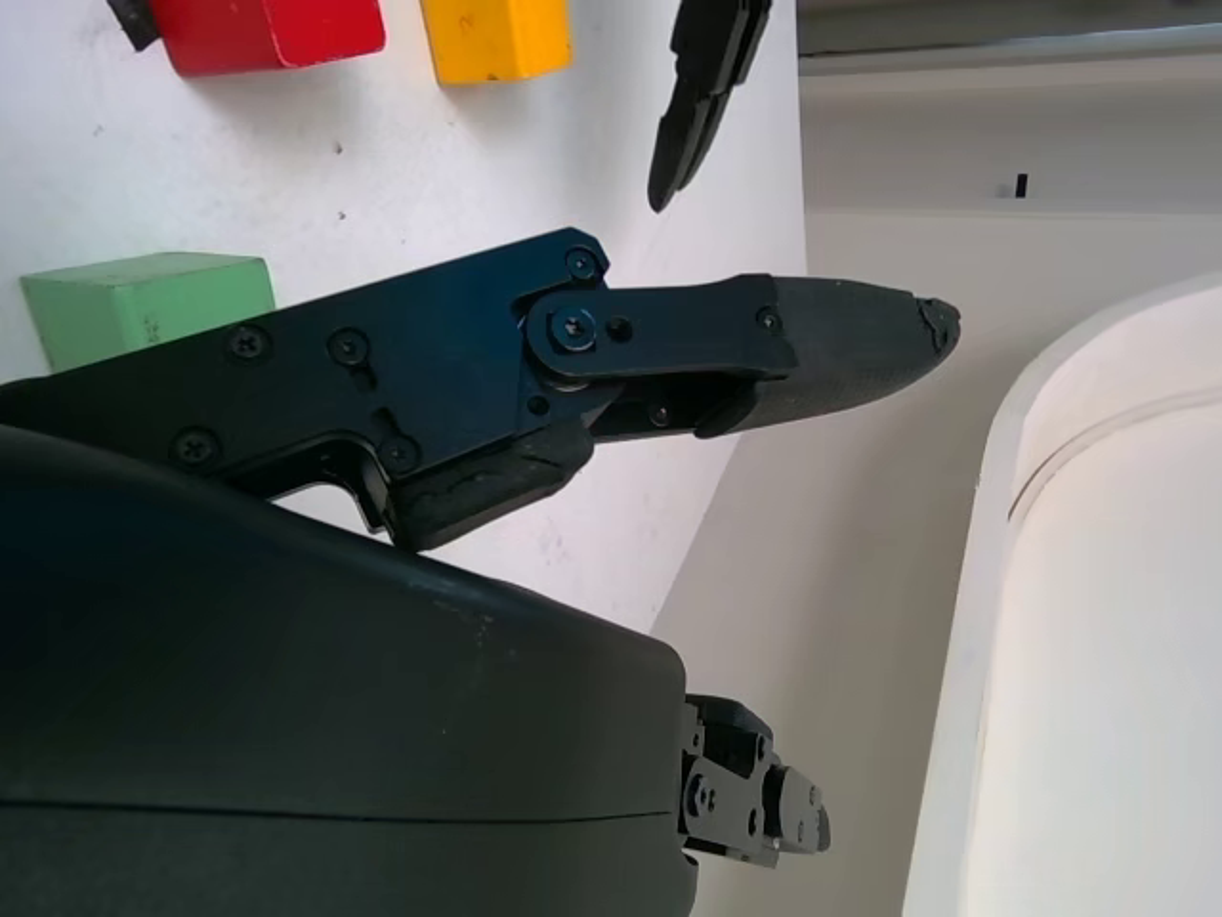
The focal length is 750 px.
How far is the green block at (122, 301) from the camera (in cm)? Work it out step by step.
Actual size ~ 6.7 cm
Opposite edges: (35, 326), (265, 263)
Size in pixels = sqrt((265 - 35)**2 + (326 - 263)**2) = 238 px
Depth = focal length * actual size / size in pixels = 750 * 6.7 / 238 = 21.1 cm
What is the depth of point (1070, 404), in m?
1.077
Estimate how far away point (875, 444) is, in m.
1.248
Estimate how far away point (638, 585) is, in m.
0.680
